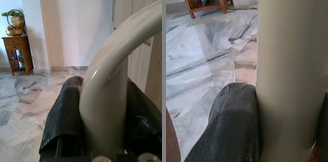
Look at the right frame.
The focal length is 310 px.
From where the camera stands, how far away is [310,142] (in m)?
0.09

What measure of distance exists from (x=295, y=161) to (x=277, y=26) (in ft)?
0.15

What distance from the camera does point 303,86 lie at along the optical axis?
0.08m

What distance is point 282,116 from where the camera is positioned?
0.08 metres

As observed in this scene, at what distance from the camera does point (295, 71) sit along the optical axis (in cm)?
7.6

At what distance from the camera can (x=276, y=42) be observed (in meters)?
0.07

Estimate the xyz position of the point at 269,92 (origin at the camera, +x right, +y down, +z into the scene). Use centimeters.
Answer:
(0.6, 0.3, 8.2)

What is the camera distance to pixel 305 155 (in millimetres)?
94

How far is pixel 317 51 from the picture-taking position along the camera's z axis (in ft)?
0.24

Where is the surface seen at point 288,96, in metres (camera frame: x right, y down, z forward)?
(0.011, 0.004, 0.080)

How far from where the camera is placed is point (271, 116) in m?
0.09

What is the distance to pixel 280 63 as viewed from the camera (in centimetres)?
7.6

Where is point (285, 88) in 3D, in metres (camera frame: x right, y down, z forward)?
(0.010, 0.002, 0.079)
